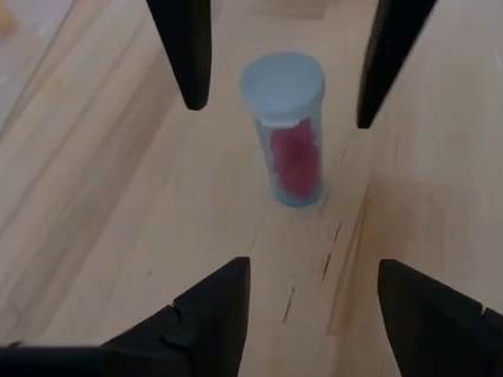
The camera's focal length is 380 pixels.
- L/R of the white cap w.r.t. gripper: left
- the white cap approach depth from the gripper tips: 1.3 inches
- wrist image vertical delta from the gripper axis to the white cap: 2.1 inches up
